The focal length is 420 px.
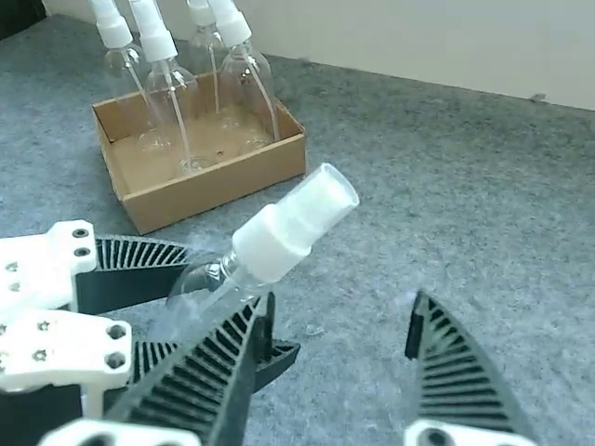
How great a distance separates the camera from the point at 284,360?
15.5 cm

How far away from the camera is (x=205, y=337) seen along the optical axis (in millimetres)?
102

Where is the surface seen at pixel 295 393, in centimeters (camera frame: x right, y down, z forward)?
(-0.8, 10.0, 24.7)

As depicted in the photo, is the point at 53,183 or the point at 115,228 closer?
the point at 115,228

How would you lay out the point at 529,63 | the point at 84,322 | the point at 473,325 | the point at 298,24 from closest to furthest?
the point at 84,322, the point at 473,325, the point at 529,63, the point at 298,24

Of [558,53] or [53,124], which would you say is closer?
[558,53]

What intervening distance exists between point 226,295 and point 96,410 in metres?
0.051

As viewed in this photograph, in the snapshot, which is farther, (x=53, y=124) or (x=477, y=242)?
(x=53, y=124)

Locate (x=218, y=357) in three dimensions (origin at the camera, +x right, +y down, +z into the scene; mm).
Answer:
(-21, 31, 98)

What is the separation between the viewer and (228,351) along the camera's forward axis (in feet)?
0.328

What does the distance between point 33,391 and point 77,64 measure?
556mm

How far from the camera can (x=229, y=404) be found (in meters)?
0.087

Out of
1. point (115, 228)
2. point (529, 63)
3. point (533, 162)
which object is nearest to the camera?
point (115, 228)

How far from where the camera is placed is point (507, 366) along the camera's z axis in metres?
0.252

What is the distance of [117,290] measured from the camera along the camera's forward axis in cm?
16.0

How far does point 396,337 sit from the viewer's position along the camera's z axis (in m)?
0.267

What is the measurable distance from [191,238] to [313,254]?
0.099 metres

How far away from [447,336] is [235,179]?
262 mm

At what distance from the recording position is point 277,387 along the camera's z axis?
9.84 inches

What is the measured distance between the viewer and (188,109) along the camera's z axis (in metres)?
0.336

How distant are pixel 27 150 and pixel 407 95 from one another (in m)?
0.401

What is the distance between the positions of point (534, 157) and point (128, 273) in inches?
14.09

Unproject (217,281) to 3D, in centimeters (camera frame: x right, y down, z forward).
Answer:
(-3.3, 2.1, 15.1)
